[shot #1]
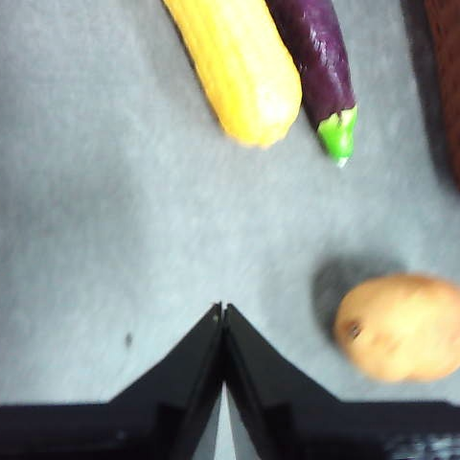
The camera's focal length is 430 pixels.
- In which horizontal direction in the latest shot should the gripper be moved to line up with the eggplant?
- right
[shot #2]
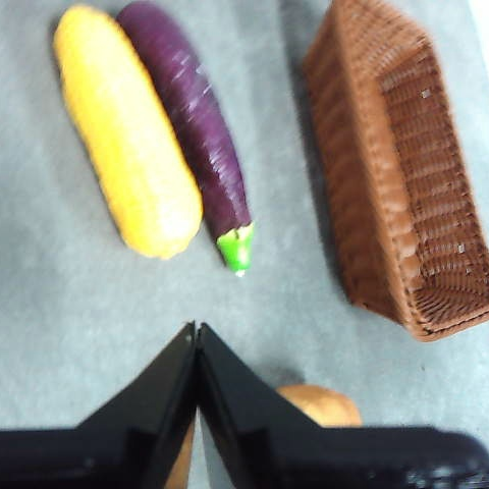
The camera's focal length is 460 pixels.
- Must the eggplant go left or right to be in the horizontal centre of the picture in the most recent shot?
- right
